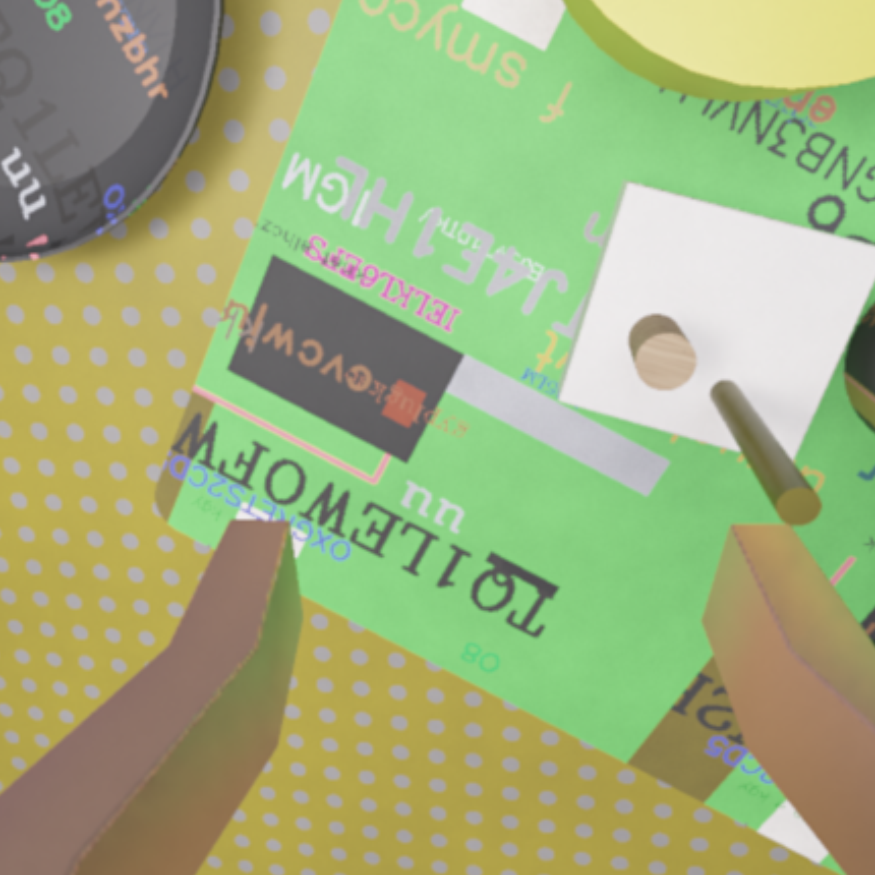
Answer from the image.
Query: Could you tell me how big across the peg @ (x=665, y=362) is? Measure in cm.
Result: 1.4 centimetres
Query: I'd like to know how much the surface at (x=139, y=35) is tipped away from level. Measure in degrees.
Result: 0°
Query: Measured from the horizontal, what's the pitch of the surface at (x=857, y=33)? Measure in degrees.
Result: 0°
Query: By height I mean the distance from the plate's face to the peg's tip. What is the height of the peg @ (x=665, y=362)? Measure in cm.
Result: 2.3 centimetres
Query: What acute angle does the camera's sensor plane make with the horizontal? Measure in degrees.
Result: 23°
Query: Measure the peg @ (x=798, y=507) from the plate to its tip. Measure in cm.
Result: 6.8 centimetres
